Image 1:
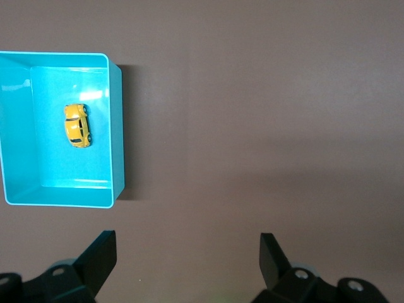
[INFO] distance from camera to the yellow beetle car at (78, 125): 56.5 cm.
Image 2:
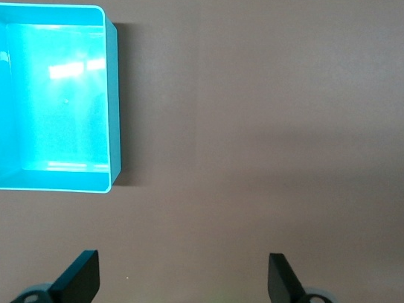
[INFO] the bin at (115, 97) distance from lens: 54.9 cm.
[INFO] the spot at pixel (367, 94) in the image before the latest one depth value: 57.6 cm.
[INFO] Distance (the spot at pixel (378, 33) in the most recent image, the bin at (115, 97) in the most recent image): 53.2 cm.
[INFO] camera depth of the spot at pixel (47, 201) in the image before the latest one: 54.3 cm.
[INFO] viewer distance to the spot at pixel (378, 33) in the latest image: 57.2 cm.
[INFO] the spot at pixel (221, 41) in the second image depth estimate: 57.6 cm.
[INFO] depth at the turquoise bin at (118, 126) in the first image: 56.7 cm.
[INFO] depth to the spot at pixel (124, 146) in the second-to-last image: 60.6 cm.
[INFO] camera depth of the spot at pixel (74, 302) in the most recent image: 12.1 cm.
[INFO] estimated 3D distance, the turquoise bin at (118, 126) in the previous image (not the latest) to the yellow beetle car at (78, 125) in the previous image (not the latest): 9.4 cm.
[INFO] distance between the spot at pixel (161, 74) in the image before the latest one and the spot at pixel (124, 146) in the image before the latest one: 19.7 cm.
